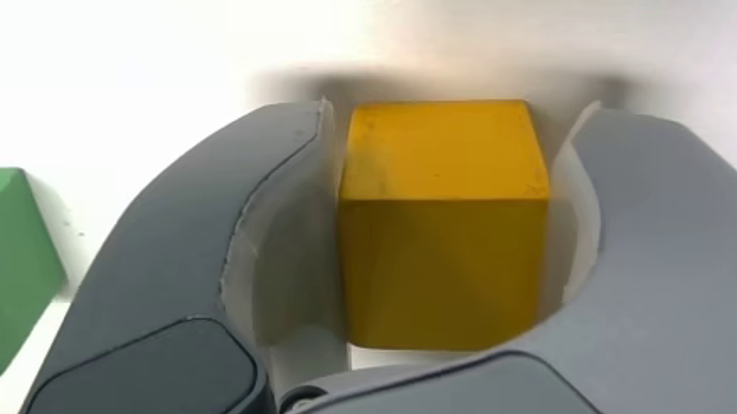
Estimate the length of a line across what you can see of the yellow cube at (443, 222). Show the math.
Physical size ~ 5.4 cm
Endpoints: (443, 101), (443, 350)
Size in the image = 350 - 101 = 249 px
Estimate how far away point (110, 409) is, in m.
0.067
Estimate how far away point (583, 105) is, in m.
0.148
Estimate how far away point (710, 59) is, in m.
0.139
